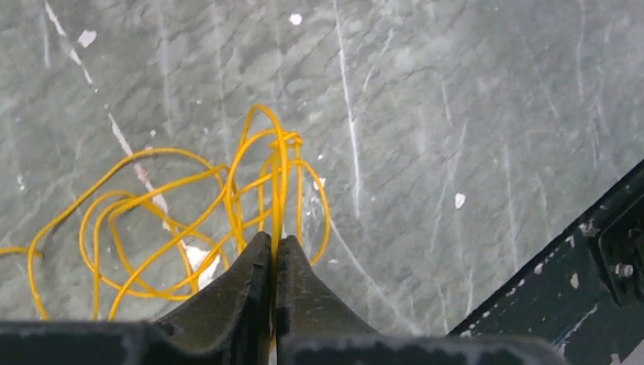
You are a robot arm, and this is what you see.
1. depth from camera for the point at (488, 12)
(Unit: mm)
341
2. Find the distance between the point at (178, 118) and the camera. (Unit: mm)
239
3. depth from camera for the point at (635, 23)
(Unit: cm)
42.2
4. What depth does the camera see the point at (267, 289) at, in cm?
10.4
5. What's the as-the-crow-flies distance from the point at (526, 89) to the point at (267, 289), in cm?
31.5
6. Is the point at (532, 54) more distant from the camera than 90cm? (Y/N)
N.
